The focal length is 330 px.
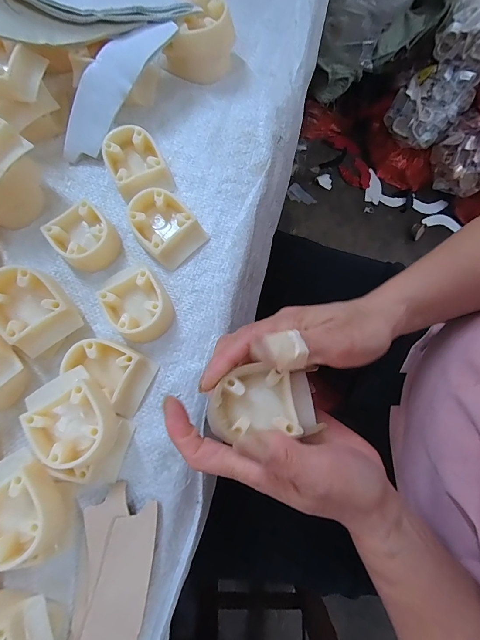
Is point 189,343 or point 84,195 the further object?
point 84,195

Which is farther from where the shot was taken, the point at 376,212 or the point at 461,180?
the point at 376,212

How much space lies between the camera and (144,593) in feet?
0.755

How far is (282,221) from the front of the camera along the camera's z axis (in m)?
1.044

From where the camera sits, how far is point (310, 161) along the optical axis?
1105mm

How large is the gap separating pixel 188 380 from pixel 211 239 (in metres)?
0.119

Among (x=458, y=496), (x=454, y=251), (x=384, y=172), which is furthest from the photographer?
(x=384, y=172)

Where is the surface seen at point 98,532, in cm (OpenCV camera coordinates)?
(-9.7, 14.6, 23.4)

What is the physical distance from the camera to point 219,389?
0.195 metres

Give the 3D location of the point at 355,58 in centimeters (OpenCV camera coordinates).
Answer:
(29.9, -67.4, 84.0)

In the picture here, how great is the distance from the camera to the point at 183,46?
0.290m

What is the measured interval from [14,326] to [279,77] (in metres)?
0.315

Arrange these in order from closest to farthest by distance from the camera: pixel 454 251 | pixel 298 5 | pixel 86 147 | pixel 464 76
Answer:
pixel 454 251
pixel 86 147
pixel 298 5
pixel 464 76

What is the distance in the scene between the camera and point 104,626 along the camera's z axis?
0.228 m

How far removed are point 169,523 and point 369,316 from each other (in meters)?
0.204

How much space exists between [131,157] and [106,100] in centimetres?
4.7

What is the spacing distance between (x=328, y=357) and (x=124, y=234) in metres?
0.203

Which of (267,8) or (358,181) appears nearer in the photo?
(267,8)

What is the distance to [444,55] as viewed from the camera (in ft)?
2.757

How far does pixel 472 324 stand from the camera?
0.265m

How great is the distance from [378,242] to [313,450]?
103.2 cm

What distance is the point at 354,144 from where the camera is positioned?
3.620 feet

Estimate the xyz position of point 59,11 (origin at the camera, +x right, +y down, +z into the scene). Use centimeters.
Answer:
(-13.9, -23.9, 26.1)
